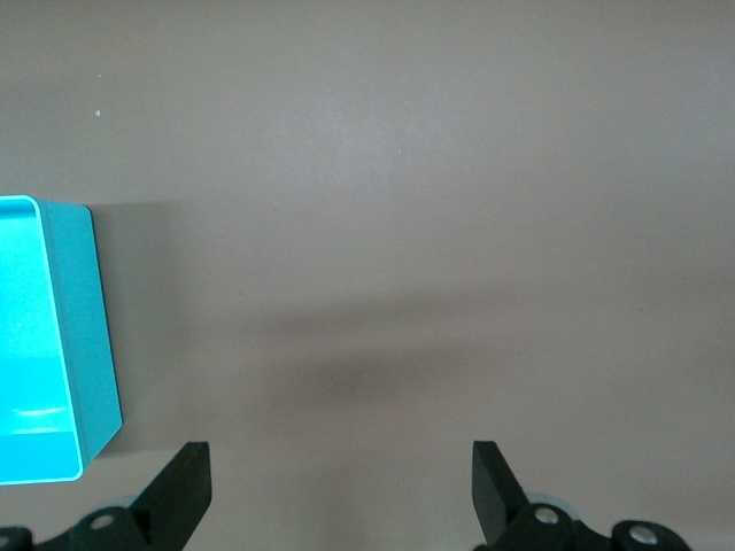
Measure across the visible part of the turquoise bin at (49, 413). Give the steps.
True span ≈ 31.2 cm
Opposite edges: (60, 203), (60, 480)
Span in pixels = 480 - 203 = 277 px
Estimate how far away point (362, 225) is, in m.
0.558
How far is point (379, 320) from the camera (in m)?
0.578
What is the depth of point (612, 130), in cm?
54.1
